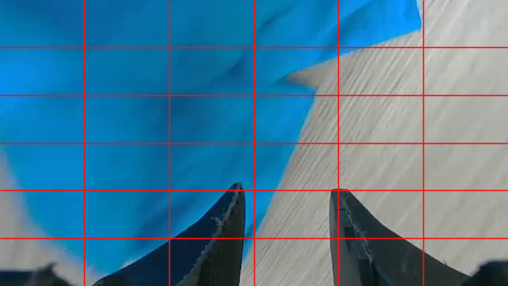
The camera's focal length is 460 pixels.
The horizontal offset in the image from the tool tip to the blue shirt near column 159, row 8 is 5 centimeters to the left.
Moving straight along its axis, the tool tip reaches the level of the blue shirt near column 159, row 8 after 7 centimeters.
